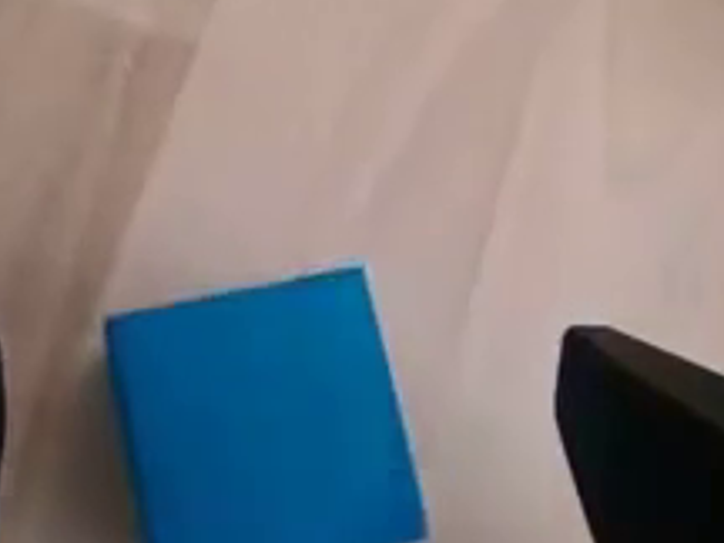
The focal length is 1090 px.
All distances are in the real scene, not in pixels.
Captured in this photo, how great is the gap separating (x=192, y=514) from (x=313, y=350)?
2.1 cm

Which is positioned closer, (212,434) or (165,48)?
(212,434)

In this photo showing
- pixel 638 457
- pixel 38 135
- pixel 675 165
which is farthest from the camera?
pixel 675 165

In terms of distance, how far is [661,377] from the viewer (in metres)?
0.099

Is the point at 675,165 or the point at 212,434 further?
the point at 675,165

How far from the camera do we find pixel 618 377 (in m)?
0.101

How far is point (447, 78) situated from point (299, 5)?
0.077ft

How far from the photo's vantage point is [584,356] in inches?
4.27

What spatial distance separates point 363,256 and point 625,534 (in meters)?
0.059

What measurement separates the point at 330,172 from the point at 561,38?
40 millimetres

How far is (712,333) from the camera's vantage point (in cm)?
15.8

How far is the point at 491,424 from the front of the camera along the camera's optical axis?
149 mm

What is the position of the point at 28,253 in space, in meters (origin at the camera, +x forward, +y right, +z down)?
(0.139, -0.044, -0.002)

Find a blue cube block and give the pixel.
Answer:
(259, 434)

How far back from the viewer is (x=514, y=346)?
5.97 inches

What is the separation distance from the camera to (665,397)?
95mm

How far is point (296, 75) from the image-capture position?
0.152 metres

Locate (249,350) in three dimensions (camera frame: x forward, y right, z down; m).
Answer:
(0.113, -0.012, 0.008)
